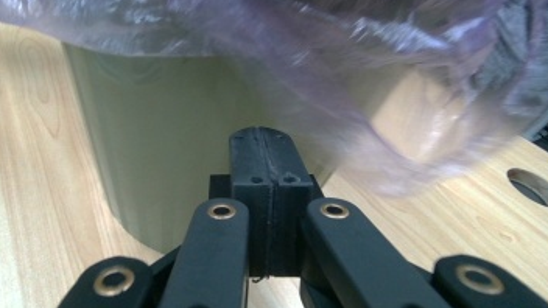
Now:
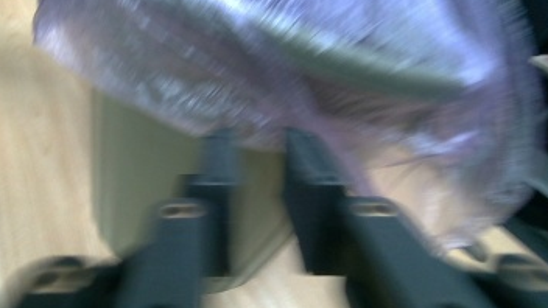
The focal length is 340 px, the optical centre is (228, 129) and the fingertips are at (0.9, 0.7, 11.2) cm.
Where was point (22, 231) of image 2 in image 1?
[34, 213]
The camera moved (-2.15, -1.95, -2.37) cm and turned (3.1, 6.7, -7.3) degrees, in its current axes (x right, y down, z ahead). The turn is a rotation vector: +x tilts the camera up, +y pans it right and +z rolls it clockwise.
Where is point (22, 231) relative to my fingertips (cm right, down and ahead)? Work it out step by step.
Match in image 1: (34, 213)
Lens distortion: small
With the camera's turn undone = (34, 213) rotated by (-3.1, -6.7, 7.3) degrees = (-38, 210)
Shift in x = -38 - 22 = -60 px
Pixels from centre = -38 - 228 = -266 px
Depth = (focal length * move right - pixels from centre * move ahead) / shift = (340 * (-2.15) - (-266) * (-2.37)) / (-60) = (-731 - 630.42) / (-60) = -1361.42 / (-60) = 22.7 cm
Right of the camera ~ -13.9 cm
Down from the camera ~ 6.9 cm
From the fingertips = (right, down, depth) - fingertips = (-13.9, 6.9, 22.7) - (0.9, 0.7, 11.2) = (-14.8, 6.2, 11.5) cm
Would the fingertips close on that exact spot? no
